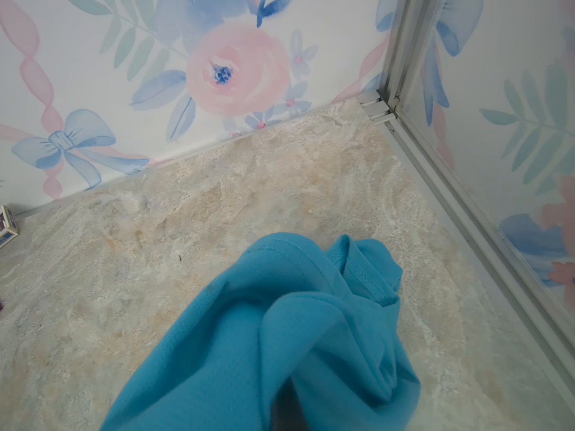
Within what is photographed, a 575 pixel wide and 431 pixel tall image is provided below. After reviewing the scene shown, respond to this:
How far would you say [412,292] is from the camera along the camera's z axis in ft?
0.851

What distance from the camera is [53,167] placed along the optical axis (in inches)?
13.47

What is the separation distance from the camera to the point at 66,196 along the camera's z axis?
389mm

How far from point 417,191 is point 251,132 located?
260 millimetres

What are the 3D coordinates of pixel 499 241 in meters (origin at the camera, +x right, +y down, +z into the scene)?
(0.252, 0.030, 0.322)

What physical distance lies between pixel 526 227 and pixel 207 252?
364 millimetres

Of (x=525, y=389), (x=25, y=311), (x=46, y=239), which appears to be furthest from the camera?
(x=46, y=239)

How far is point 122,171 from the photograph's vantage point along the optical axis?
15.31 inches

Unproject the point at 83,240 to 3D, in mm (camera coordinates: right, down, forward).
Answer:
(-303, 34, 326)

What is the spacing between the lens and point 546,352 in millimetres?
243

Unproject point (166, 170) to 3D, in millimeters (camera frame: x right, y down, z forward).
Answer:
(-195, -67, 367)

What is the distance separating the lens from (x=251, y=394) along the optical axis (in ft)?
0.214

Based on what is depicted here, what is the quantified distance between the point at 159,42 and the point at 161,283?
27.3 centimetres

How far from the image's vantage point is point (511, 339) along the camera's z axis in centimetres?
23.6

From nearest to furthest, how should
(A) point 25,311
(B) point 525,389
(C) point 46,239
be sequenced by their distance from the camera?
(B) point 525,389 < (A) point 25,311 < (C) point 46,239

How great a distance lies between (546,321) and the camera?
10.13 inches

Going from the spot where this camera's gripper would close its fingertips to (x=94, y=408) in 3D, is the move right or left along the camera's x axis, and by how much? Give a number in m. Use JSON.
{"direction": "left", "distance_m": 0.191}

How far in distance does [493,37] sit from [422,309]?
263 mm

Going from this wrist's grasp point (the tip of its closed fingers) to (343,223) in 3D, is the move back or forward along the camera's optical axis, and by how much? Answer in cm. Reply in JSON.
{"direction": "forward", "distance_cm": 20.6}

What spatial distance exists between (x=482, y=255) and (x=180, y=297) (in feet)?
1.092

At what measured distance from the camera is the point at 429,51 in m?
0.346

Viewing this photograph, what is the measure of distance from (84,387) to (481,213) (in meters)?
0.512

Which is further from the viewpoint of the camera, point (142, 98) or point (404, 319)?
point (142, 98)

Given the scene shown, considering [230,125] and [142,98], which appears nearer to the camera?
[142,98]

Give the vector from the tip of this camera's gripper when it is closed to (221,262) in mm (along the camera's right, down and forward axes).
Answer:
(-70, 4, 197)

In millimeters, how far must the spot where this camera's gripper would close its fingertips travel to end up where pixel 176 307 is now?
220

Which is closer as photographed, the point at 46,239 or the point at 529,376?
the point at 529,376
